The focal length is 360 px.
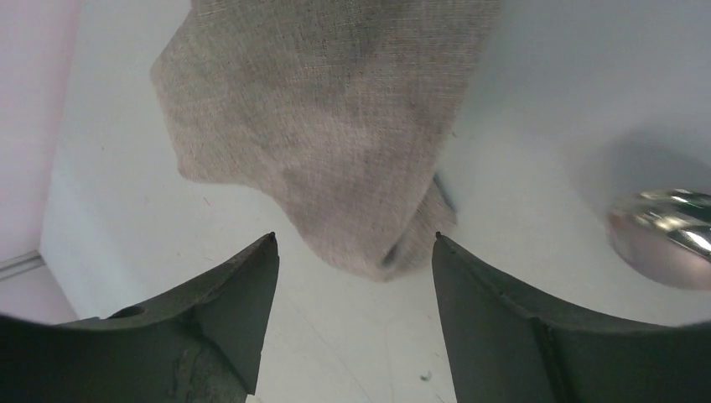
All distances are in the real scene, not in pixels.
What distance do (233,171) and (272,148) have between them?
1.19 inches

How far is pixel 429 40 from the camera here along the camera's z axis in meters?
0.169

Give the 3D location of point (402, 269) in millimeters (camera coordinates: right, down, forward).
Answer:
(26, 40, 211)

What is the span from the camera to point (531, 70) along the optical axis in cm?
15.9

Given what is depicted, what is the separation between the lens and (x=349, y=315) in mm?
274

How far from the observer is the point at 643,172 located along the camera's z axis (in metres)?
0.148

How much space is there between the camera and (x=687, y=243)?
12.9 centimetres

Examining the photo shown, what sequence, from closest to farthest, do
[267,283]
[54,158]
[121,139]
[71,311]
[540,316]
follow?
[540,316] → [267,283] → [121,139] → [54,158] → [71,311]

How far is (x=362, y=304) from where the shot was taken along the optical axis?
0.262 metres

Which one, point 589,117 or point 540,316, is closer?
point 540,316

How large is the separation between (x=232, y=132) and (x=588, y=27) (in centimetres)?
17.7

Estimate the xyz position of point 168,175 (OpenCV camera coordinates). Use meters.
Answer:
(-0.189, -0.026, 0.358)

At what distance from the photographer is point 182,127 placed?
20.0cm

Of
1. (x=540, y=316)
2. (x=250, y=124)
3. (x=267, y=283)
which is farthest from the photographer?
(x=250, y=124)

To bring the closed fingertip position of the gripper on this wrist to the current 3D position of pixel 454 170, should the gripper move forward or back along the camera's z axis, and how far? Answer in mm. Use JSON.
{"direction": "forward", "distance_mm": 44}

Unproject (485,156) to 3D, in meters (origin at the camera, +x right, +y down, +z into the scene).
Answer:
(0.064, -0.023, 0.182)

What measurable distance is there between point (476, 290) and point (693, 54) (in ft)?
0.404

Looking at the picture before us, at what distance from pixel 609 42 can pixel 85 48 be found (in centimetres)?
46.0

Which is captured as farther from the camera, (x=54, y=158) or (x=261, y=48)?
(x=54, y=158)

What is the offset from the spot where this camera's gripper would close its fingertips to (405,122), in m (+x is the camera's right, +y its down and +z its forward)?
(0.025, -0.056, 0.032)

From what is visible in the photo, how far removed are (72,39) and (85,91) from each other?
5.3 cm

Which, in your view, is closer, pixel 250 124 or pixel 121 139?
pixel 250 124

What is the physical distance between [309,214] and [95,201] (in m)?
0.425

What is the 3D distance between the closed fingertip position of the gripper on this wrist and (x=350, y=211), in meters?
0.053

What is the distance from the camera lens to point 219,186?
1.035ft

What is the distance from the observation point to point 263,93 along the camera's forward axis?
193 mm

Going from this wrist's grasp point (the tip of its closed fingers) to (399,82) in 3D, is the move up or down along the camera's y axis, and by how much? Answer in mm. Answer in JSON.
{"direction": "up", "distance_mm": 75}
